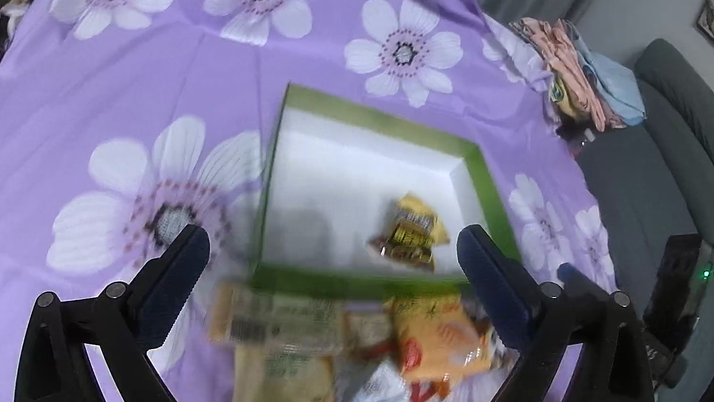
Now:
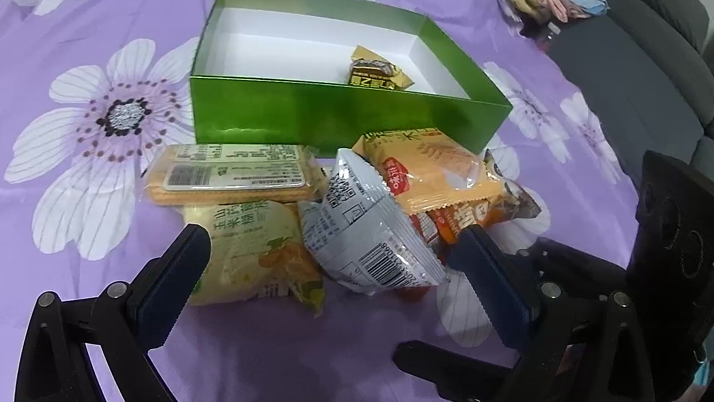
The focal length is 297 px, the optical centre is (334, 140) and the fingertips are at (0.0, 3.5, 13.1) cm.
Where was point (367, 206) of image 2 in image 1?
out of view
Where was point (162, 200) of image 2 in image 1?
[221, 345]
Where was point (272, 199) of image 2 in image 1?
[314, 356]
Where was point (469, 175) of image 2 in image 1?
[468, 356]
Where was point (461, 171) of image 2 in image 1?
[464, 353]
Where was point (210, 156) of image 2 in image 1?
[263, 309]
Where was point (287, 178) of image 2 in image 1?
[329, 345]
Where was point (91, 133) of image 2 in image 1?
[139, 240]
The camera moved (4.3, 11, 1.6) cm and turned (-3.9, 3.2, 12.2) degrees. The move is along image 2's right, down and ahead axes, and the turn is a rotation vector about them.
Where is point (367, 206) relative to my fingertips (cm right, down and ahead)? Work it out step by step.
Match in image 1: out of view, so can't triangulate
Depth ≈ 12.1 cm
Right of the camera = (x − centre x) × depth / focal length = (367 − 334) × 12.1 / 297 = 1.3 cm
Down from the camera = (y − centre y) × depth / focal length = (206 − 140) × 12.1 / 297 = 2.7 cm
Offset = (right, down, depth) − fingertips = (1.3, 2.7, 12.1) − (0.0, 3.5, 13.1) = (1.3, -0.8, -1.0) cm
Between the fingers? yes
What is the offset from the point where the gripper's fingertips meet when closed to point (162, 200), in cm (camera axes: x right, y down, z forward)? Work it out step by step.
Match in image 1: (221, 345)
Lens distortion: too large to triangulate
Depth ≈ 15.0 cm
Right of the camera ≈ -10.0 cm
Down from the camera ≈ 3.5 cm
Offset = (right, down, depth) − fingertips = (-10.0, 3.5, 15.0) − (0.0, 3.5, 13.1) = (-10.0, 0.0, 1.9) cm
Between the fingers? no
